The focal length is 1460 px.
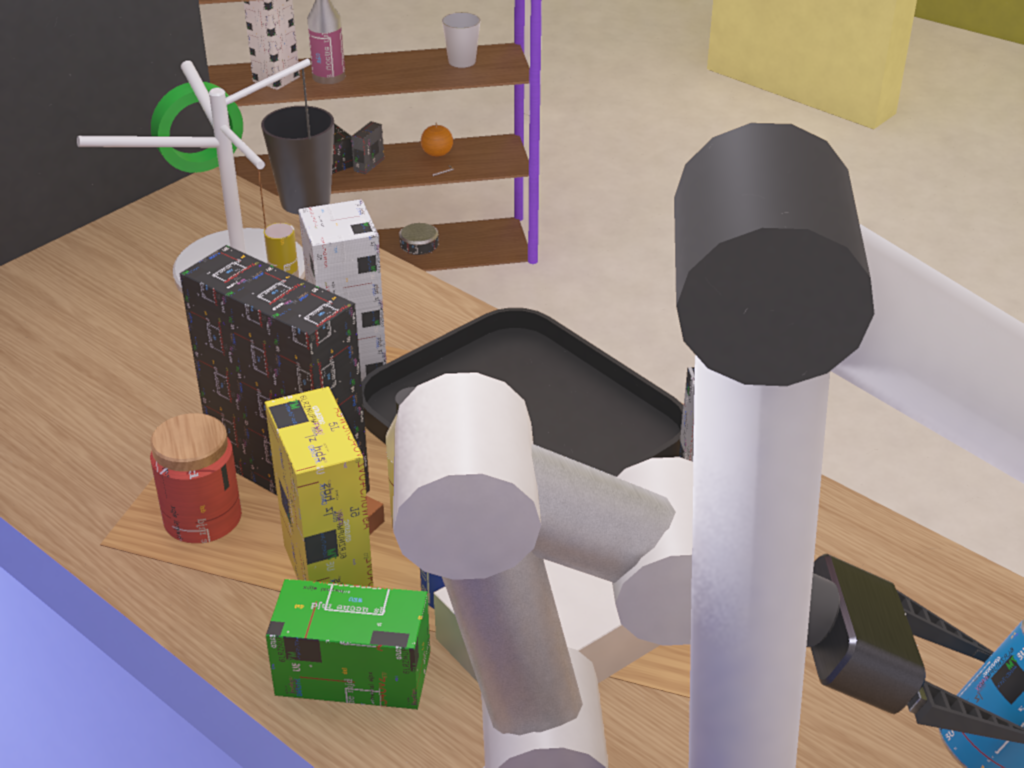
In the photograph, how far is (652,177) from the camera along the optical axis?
3451mm

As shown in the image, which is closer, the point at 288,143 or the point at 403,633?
the point at 403,633

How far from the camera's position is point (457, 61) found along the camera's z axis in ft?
9.640

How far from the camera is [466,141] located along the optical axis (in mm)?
3140

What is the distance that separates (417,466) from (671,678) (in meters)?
0.477

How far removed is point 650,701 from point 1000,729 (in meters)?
0.310

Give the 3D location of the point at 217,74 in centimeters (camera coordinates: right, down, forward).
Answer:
(-59.0, -62.0, 292.1)

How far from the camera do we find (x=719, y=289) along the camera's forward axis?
2.012ft

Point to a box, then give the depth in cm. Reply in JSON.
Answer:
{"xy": [320, 489], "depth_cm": 119.9}

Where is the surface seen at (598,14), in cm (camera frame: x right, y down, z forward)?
(24.7, -105.7, 417.4)

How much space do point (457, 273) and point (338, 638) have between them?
200.8cm

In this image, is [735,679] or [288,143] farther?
[288,143]

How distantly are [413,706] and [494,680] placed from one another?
260 mm

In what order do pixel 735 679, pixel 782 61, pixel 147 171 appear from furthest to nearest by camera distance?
1. pixel 782 61
2. pixel 147 171
3. pixel 735 679

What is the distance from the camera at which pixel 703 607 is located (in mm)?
770

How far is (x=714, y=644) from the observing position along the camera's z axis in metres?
0.778

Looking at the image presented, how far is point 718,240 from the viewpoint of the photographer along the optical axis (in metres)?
0.601

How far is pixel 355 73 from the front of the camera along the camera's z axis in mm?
2925
